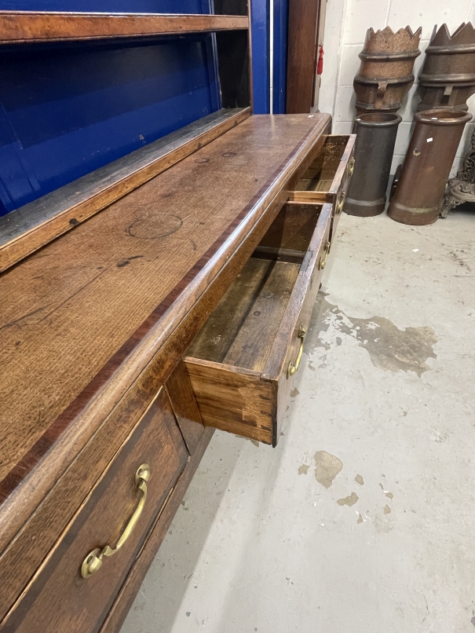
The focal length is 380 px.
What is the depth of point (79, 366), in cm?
30.9
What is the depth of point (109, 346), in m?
0.320
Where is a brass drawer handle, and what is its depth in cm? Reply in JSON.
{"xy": [107, 550], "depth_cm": 31.5}
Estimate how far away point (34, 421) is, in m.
0.280
